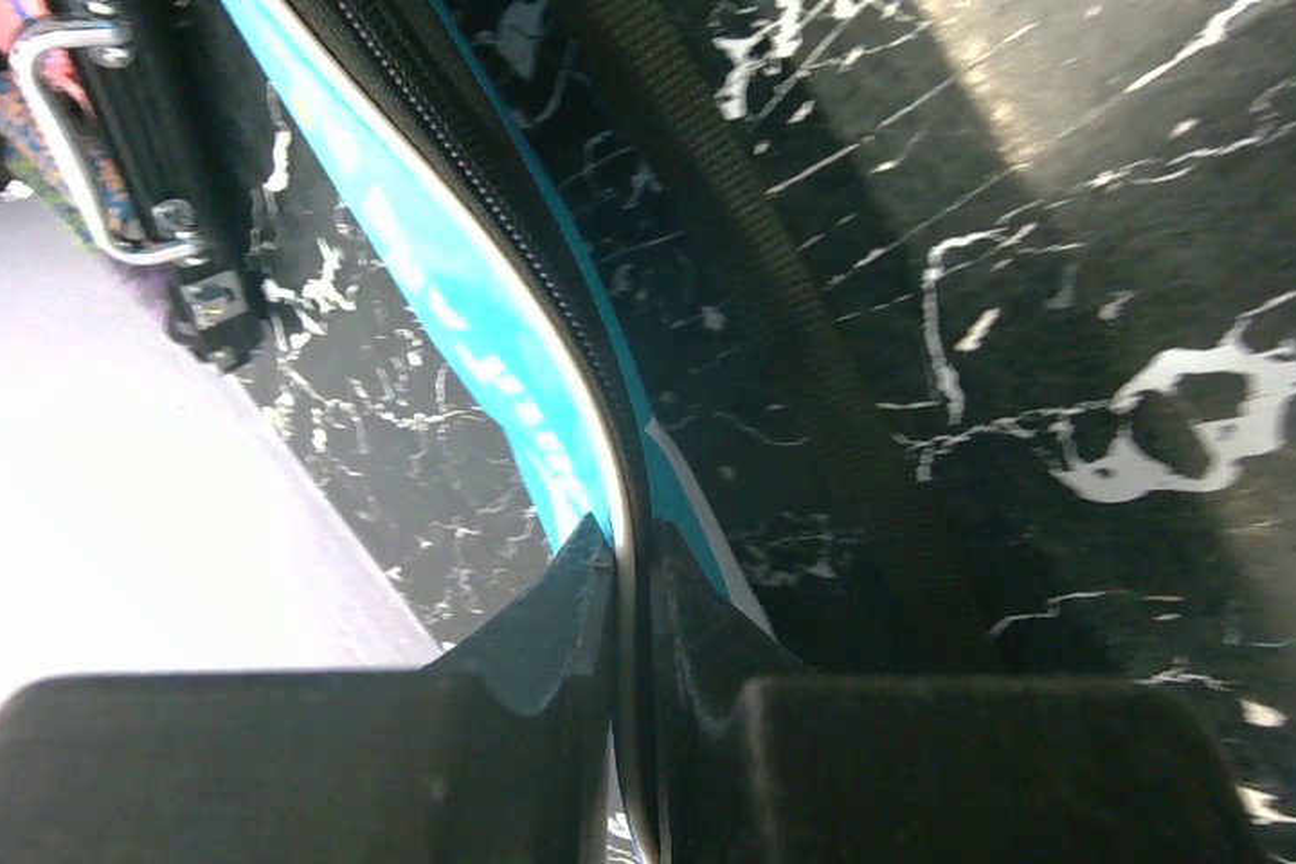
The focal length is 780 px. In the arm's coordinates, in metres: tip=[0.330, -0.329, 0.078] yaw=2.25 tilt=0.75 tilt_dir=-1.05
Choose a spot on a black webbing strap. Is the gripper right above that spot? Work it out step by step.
Black webbing strap: at (645, 71)
Where the gripper would land: (808, 386)
Offset right in the image ≈ -0.050 m
Offset up in the image ≈ 0.059 m
Image right, in the arm's axes = (cos(yaw), sin(yaw)) = (cos(2.25), sin(2.25)) = (-0.628, 0.778)
Image up, in the arm's axes = (-sin(yaw), cos(yaw)) = (-0.778, -0.628)
Move = offset right × image right + offset up × image up = -0.050 × (-0.628, 0.778) + 0.059 × (-0.778, -0.628) = (-0.015, -0.076) m
Target = tip + move = (0.330, -0.329) + (-0.015, -0.076) = (0.315, -0.405) m
Length of the move = √((-0.015)² + (-0.076)²) = 0.077 m
Lined up (within 0.02 m)? 0.077 ≥ 0.02, so no
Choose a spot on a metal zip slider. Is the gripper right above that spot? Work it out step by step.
Metal zip slider: at (72, 40)
Where the gripper would land: (808, 386)
Offset right in the image ≈ -0.273 m
Offset up in the image ≈ 0.030 m
Image right, in the arm's axes = (cos(yaw), sin(yaw)) = (cos(2.25), sin(2.25)) = (-0.628, 0.778)
Image up, in the arm's axes = (-sin(yaw), cos(yaw)) = (-0.778, -0.628)
Move = offset right × image right + offset up × image up = -0.273 × (-0.628, 0.778) + 0.030 × (-0.778, -0.628) = (0.148, -0.231) m
Target = tip + move = (0.330, -0.329) + (0.148, -0.231) = (0.478, -0.560) m
Length of the move = √(0.148² + (-0.231)²) = 0.274 m
Lined up (within 0.02 m)? 0.274 ≥ 0.02, so no
